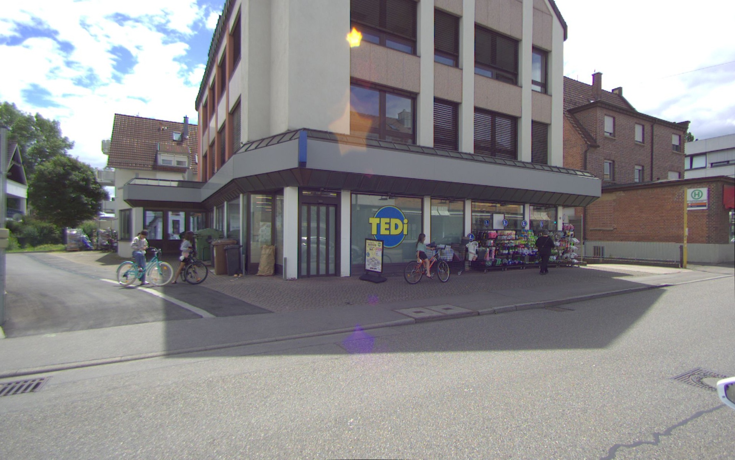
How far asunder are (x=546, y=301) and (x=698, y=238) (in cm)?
1657

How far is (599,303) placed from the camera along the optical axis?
8.83 meters

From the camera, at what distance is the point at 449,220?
538 inches

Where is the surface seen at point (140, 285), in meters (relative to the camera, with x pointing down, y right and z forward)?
(1.24, -5.65, 9.25)

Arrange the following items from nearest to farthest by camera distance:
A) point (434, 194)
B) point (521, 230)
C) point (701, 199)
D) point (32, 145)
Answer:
point (434, 194) → point (521, 230) → point (701, 199) → point (32, 145)

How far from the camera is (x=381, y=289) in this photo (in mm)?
9557

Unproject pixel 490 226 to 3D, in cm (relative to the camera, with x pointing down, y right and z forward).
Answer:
(-22, 457, 1426)

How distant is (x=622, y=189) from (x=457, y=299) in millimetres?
19519

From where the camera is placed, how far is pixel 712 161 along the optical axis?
4675 centimetres

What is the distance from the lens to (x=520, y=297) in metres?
9.09

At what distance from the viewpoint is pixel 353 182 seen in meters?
10.9

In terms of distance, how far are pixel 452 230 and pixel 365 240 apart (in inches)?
160

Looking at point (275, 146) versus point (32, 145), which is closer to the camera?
point (275, 146)

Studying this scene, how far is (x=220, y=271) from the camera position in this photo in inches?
473

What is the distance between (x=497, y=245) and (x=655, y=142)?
24185 millimetres

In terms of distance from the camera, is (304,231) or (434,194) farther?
(434,194)

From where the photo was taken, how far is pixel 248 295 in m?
8.34

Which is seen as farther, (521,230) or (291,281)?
(521,230)

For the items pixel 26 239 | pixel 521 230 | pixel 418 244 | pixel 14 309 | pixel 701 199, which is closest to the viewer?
pixel 14 309

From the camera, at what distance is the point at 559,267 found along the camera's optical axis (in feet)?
48.1

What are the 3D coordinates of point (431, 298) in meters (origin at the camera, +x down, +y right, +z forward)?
(1.47, 1.43, 8.79)

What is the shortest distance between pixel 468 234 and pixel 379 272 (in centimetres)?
408

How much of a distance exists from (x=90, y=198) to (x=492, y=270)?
4258 centimetres
